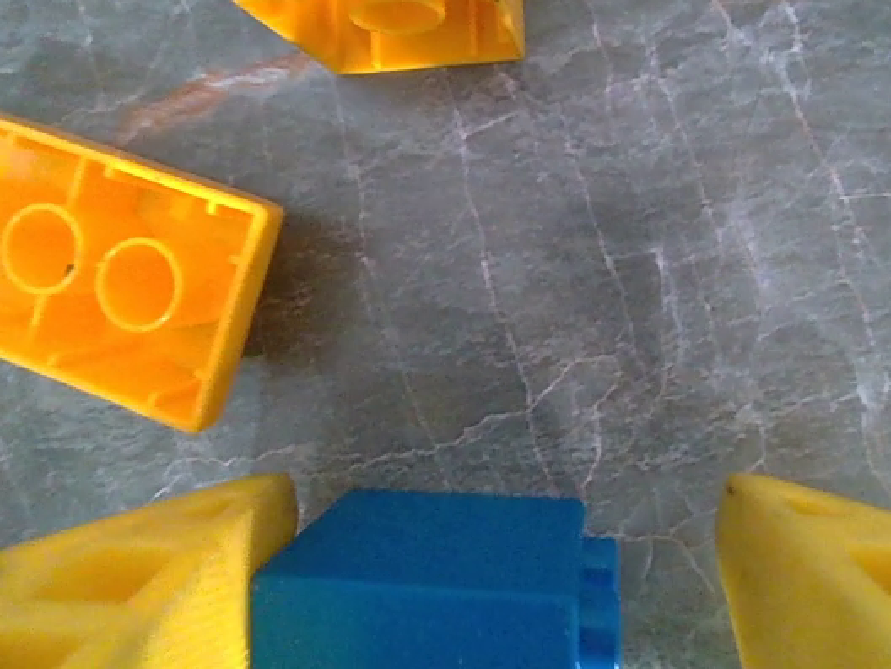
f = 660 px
<question>Sorting the image centre and the yellow lego seen at 112,267 by x ascending, which comes first, the object or the centre?</question>
<answer>the object</answer>
<question>If the yellow lego seen at 112,267 is handed over to where the small blue brick seen at 404,580 sits, which way does it travel in the image, right or left?</question>
<answer>right</answer>
